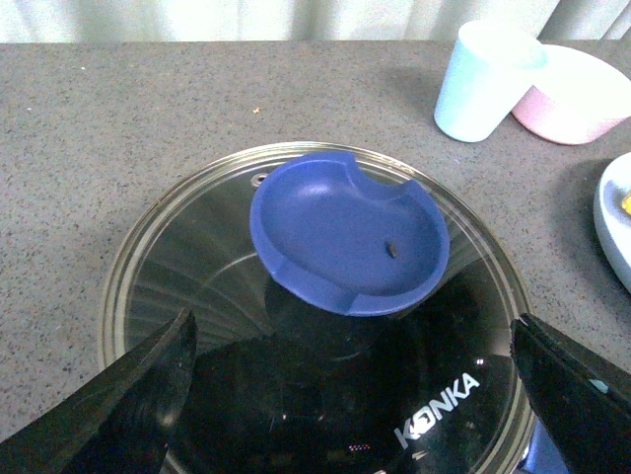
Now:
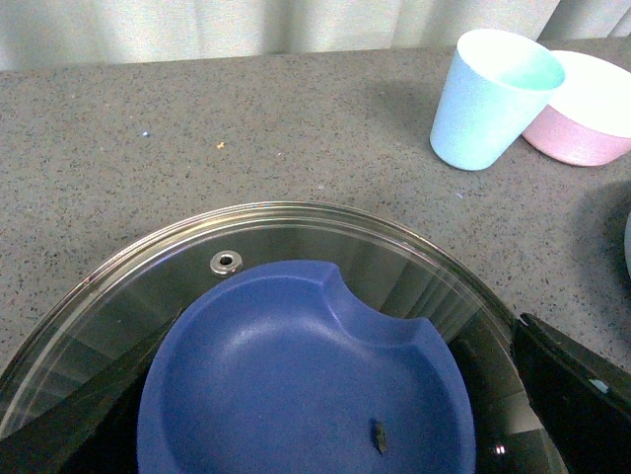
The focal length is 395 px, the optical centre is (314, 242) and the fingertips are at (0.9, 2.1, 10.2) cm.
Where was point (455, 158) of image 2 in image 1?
[454, 130]
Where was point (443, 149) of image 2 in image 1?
[444, 123]
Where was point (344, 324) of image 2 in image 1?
[362, 189]
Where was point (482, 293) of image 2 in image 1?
[468, 215]
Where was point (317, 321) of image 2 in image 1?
[345, 187]
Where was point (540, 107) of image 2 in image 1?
[526, 86]
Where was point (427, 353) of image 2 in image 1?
[417, 198]
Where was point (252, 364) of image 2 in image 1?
[309, 210]
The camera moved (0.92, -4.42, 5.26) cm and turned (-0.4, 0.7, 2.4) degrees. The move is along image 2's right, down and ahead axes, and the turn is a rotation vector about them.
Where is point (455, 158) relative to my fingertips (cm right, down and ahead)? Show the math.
Match in image 1: (454, 130)
Lens distortion: small
Corrected for the turn = (454, 130) rotated by (0.4, -0.7, -2.4) degrees = (444, 122)
Disparity in y = 122 - 158 = -36 px
Pixels from centre = 122 - 242 = -120 px
Depth = (focal length * move down - pixels from centre * move ahead) / disparity = (395 * (-4.42) - (-120) * 5.26) / (-36) = (-1745.9 - (-631.2)) / (-36) = -1114.7 / (-36) = 31.0 cm
Right of the camera = (x - centre x) * depth / focal length = (455 - 314) * 31.0 / 395 = 11.1 cm
Down from the camera = (y - centre y) * depth / focal length = (158 - 242) * 31.0 / 395 = -6.6 cm
From the fingertips = (right, down, depth) - fingertips = (11.1, -6.6, 31.0) - (0.9, 2.1, 10.2) = (10.2, -8.7, 20.8) cm
Between the fingers? no
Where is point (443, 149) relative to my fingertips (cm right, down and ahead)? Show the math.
Match in image 1: (444, 123)
Lens distortion: small
Corrected for the turn = (444, 123) rotated by (0.4, -0.7, -2.4) degrees = (434, 115)
Disparity in y = 115 - 149 = -34 px
Pixels from centre = 115 - 242 = -127 px
Depth = (focal length * move down - pixels from centre * move ahead) / disparity = (395 * (-4.42) - (-127) * 5.26) / (-34) = (-1745.9 - (-668.02)) / (-34) = -1077.88 / (-34) = 31.7 cm
Right of the camera = (x - centre x) * depth / focal length = (443 - 314) * 31.7 / 395 = 10.4 cm
Down from the camera = (y - centre y) * depth / focal length = (149 - 242) * 31.7 / 395 = -7.5 cm
From the fingertips = (right, down, depth) - fingertips = (10.4, -7.5, 31.7) - (0.9, 2.1, 10.2) = (9.5, -9.6, 21.5) cm
Between the fingers? no
